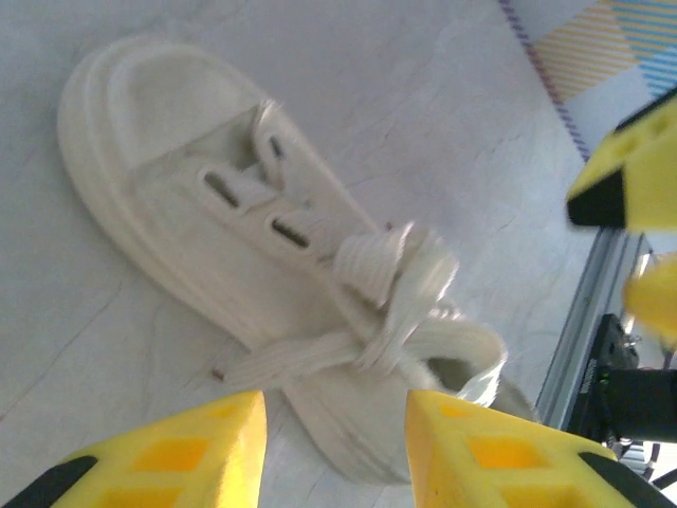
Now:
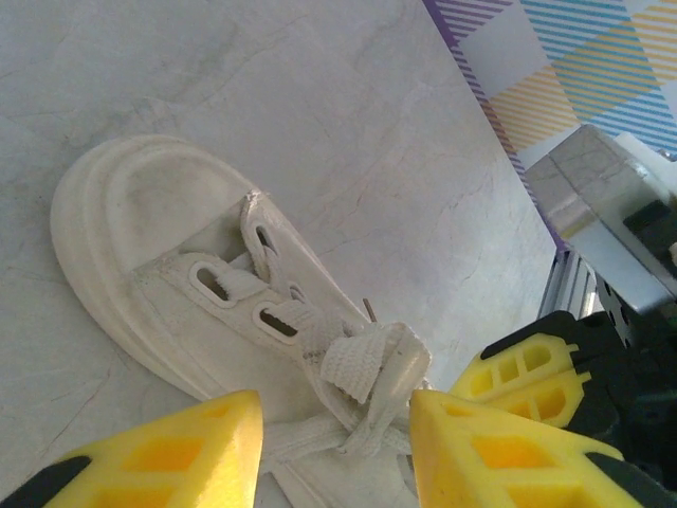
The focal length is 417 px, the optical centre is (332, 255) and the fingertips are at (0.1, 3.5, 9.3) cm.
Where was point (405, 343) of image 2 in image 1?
[428, 245]
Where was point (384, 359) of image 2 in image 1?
[403, 263]
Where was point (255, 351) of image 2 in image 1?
[267, 262]
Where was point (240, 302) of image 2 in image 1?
[251, 210]
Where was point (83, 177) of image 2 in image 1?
[84, 73]
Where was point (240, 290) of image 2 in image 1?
[251, 196]
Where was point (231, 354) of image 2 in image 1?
[241, 263]
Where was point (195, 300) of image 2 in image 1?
[202, 204]
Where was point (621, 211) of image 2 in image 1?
out of view
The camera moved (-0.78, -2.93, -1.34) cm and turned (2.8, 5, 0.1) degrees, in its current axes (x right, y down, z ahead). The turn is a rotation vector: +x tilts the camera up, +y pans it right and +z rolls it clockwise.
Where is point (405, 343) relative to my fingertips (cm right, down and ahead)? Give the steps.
In image 1: (428, 245)
Lens distortion: small
Corrected for the turn = (428, 245) rotated by (-2.8, -5, -0.1) degrees = (390, 265)
Parallax in y = 265 - 343 = -78 px
Pixels from centre = 265 - 255 = 10 px
Depth = (focal length * move down - pixels from centre * move ahead) / parallax = (417 * (-2.93) - 10 * (-1.34)) / (-78) = (-1221.81 - (-13.4)) / (-78) = -1208.41 / (-78) = 15.5 cm
Right of the camera = (x - centre x) * depth / focal length = (405 - 332) * 15.5 / 417 = 2.7 cm
Down from the camera = (y - centre y) * depth / focal length = (343 - 255) * 15.5 / 417 = 3.3 cm
Offset = (right, down, depth) - fingertips = (2.7, 3.3, 15.5) - (0.1, 3.5, 9.3) = (2.6, -0.2, 6.2) cm
If I closed now, would that point be between the fingertips? no
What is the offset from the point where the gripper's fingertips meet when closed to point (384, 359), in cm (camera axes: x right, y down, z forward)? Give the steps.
In image 1: (403, 263)
Lens distortion: small
Corrected for the turn = (403, 263) rotated by (-2.8, -5, -0.1) degrees = (366, 283)
Parallax in y = 283 - 359 = -76 px
Pixels from centre = 283 - 255 = 28 px
Depth = (focal length * move down - pixels from centre * move ahead) / parallax = (417 * (-2.93) - 28 * (-1.34)) / (-76) = (-1221.81 - (-37.52)) / (-76) = -1184.29 / (-76) = 15.6 cm
Right of the camera = (x - centre x) * depth / focal length = (384 - 332) * 15.6 / 417 = 1.9 cm
Down from the camera = (y - centre y) * depth / focal length = (359 - 255) * 15.6 / 417 = 3.9 cm
Offset = (right, down, depth) - fingertips = (1.9, 3.9, 15.6) - (0.1, 3.5, 9.3) = (1.8, 0.4, 6.3) cm
If I closed now, would that point be between the fingertips? no
